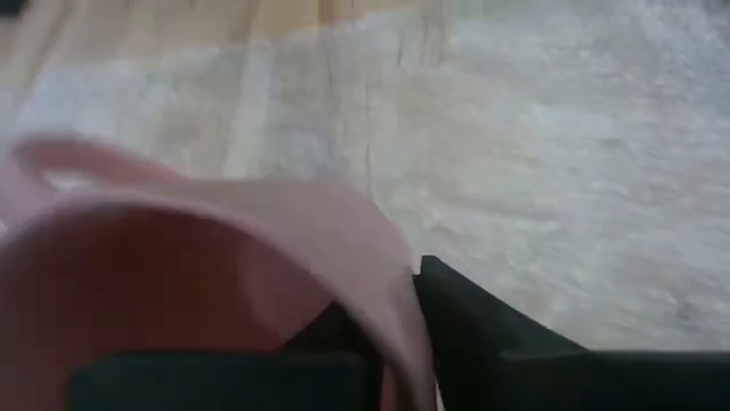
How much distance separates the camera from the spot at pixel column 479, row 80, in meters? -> 0.23 meters
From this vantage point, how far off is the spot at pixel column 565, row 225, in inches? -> 7 inches
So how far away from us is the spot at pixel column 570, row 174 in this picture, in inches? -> 8 inches
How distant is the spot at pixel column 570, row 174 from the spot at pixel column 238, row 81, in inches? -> 8 inches
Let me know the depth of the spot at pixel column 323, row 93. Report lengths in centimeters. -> 23 centimeters
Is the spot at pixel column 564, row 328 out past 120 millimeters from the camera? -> yep
